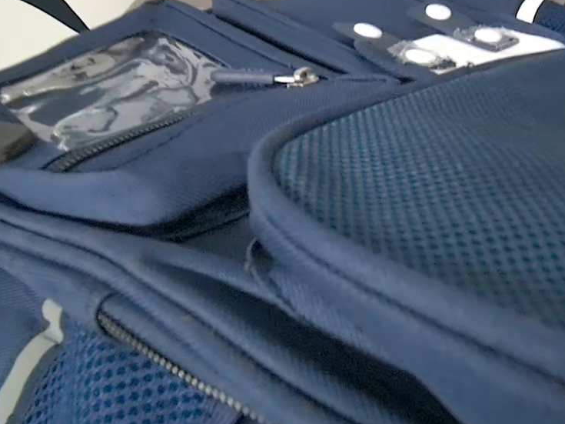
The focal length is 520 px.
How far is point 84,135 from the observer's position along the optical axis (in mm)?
190

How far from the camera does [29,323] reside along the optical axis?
0.602 feet

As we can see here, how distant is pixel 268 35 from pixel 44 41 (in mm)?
541

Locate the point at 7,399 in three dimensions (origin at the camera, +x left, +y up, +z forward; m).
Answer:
(0.088, -0.056, 0.183)

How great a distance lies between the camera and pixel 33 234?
0.475 feet

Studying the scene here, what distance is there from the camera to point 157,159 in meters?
0.151

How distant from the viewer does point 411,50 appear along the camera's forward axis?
317mm

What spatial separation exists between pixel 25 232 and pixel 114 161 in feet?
0.093

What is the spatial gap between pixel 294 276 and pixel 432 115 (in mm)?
55

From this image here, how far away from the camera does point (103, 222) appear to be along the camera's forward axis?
0.142 metres

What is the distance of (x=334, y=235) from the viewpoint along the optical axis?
9.2 centimetres

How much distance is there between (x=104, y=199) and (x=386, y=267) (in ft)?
0.280

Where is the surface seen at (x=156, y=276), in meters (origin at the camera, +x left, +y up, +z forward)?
(0.026, -0.013, 0.115)

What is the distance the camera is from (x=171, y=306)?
0.110 metres

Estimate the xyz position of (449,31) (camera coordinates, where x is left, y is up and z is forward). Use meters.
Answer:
(-0.113, 0.114, 0.334)

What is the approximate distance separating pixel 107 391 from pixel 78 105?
109mm

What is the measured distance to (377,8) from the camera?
362 millimetres

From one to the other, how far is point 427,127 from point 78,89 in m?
0.167
